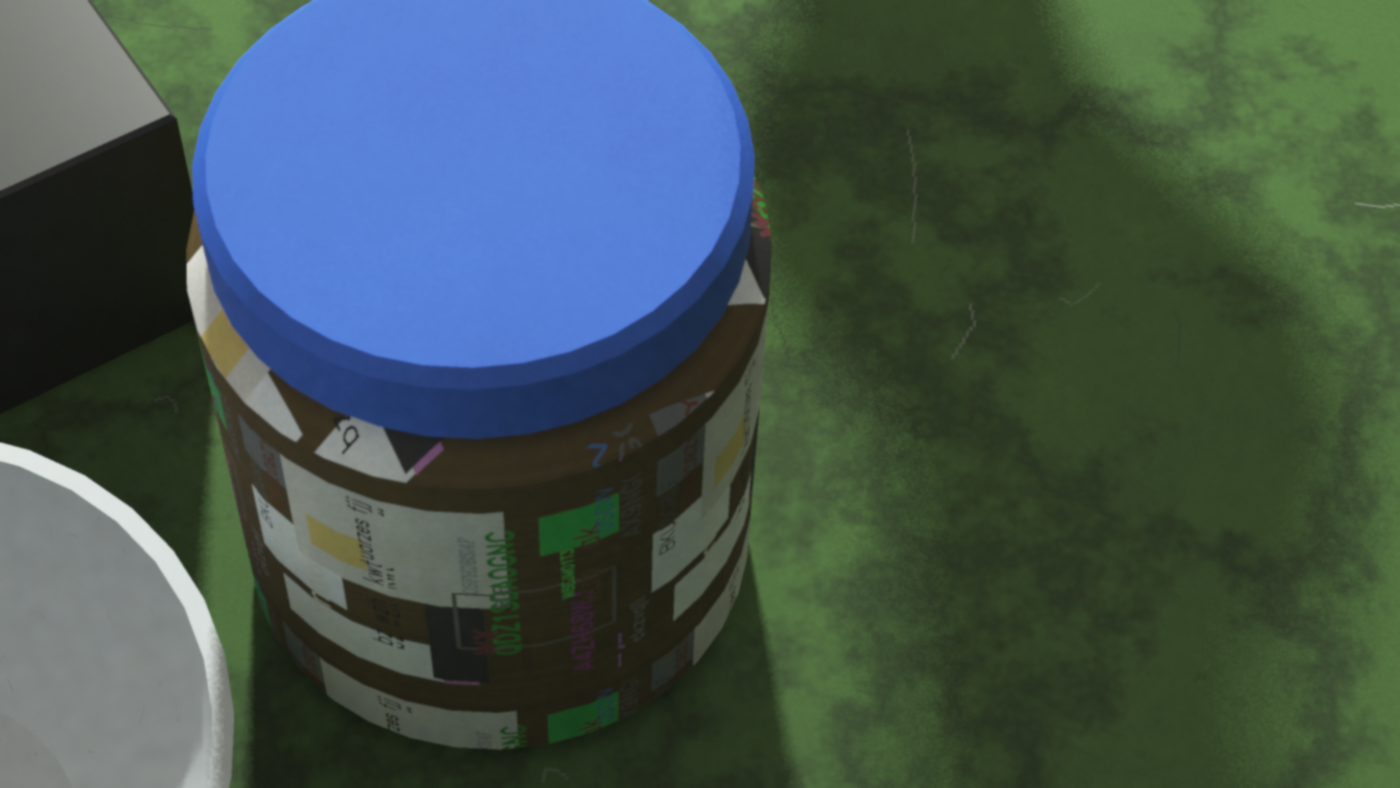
Which lies at a shorter distance from the camera: the jar at (485, 353) or the point at (999, 569)? -> The jar at (485, 353)
Depth of the point at (453, 645) from the viewer? -> 14.3 inches
From the camera, how far is the point at (900, 767)? -> 15.6 inches
